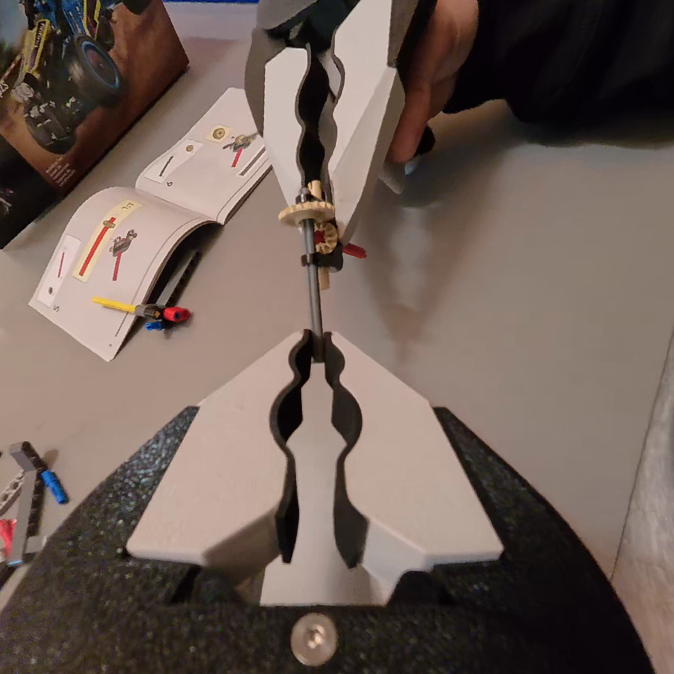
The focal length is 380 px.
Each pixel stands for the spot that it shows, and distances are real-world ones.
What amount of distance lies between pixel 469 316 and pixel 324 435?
0.105m

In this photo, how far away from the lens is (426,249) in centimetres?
25.0

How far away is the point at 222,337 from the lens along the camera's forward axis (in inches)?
9.53

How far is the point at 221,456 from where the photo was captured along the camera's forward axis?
0.079 m

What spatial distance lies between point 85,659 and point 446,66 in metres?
0.269

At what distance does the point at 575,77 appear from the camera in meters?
0.234

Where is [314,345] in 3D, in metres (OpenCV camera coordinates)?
(-0.009, 0.004, 0.136)

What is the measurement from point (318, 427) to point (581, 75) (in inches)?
9.46

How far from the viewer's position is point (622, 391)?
18.8 centimetres

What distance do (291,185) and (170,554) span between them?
144 millimetres

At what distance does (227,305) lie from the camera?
0.254 metres

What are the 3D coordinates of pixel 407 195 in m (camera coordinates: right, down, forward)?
(0.046, -0.093, 0.275)

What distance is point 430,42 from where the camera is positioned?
0.197 meters

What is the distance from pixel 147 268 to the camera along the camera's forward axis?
10.11 inches

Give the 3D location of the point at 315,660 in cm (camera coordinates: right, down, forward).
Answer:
(-0.3, 4.4, 4.8)

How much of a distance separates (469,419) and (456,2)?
0.670ft

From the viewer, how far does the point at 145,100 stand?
37.9 centimetres
